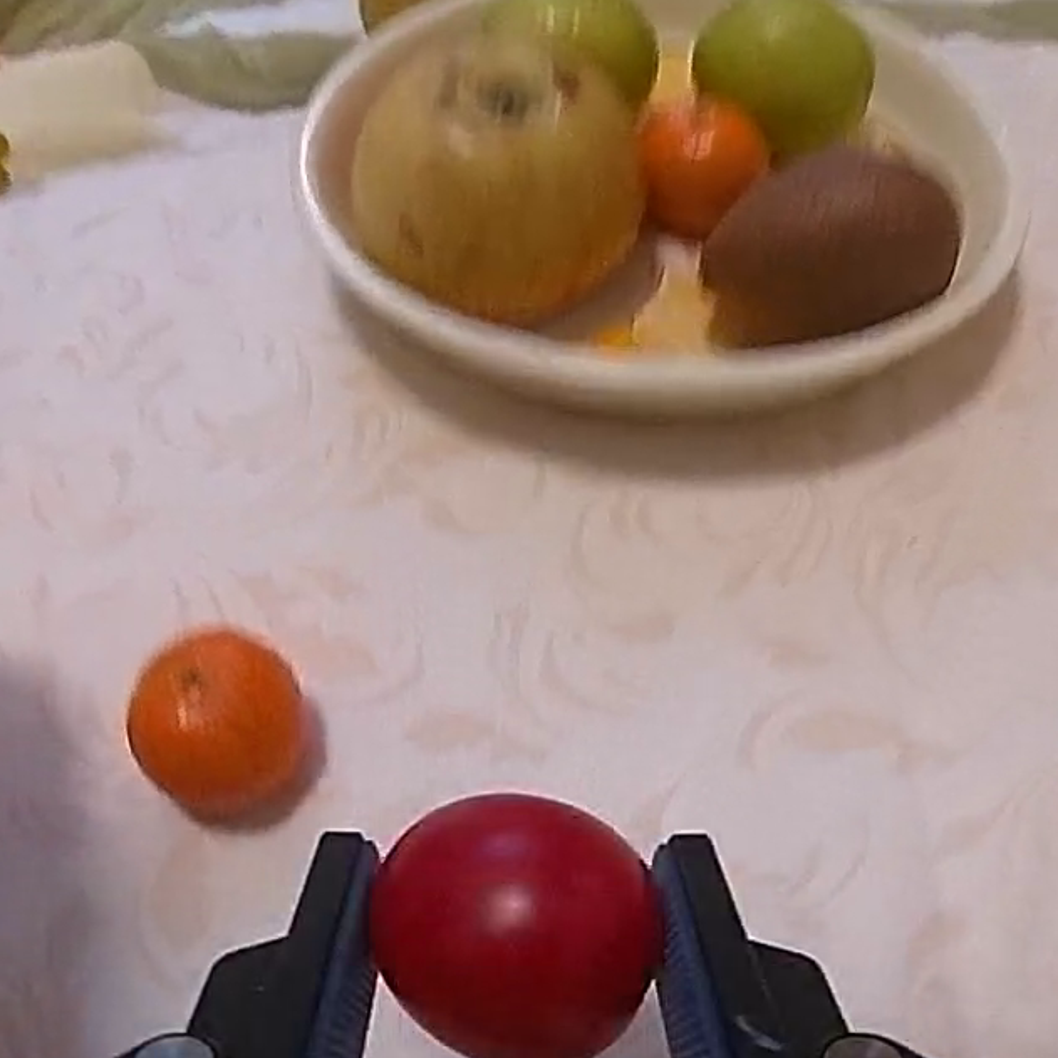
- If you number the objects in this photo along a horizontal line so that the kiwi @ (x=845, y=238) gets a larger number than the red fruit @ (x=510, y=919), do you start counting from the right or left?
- Left
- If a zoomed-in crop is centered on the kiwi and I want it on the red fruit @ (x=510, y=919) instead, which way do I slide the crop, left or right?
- Left
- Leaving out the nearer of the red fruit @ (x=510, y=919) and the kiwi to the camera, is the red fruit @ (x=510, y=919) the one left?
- No
